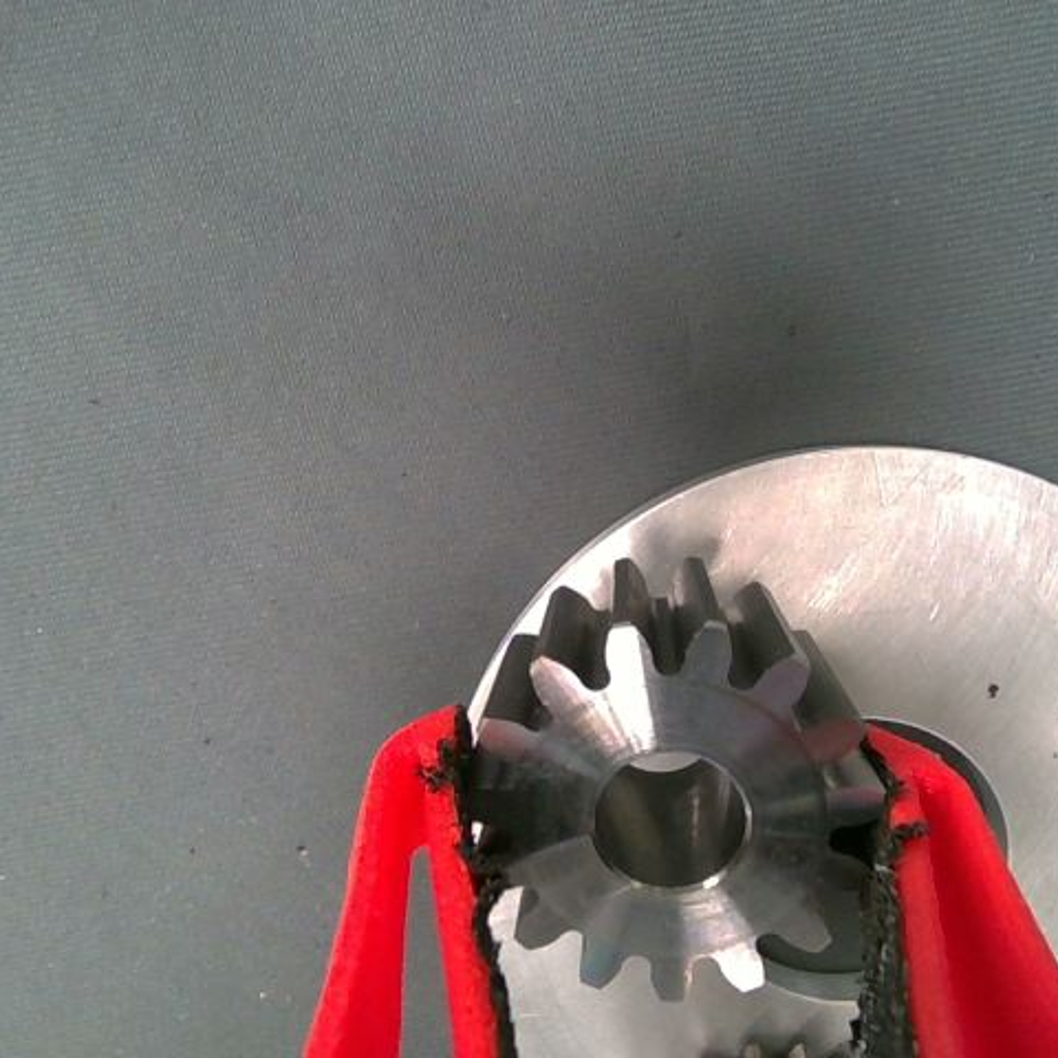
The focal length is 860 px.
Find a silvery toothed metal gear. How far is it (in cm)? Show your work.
Pixel: (607, 721)
Edge pixels: (609, 607), (745, 989)
Size in the image = √((745 − 609)² + (989 − 607)²) = 405 px
Actual size ≈ 4.2 cm
Depth = focal length × actual size / size in the image = 860 × 4.2 / 405 = 8.9 cm
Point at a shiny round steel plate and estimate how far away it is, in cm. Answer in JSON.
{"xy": [984, 611], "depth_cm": 13.2}
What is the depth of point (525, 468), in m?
0.136
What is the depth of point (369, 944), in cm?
6.8
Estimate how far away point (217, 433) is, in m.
0.134
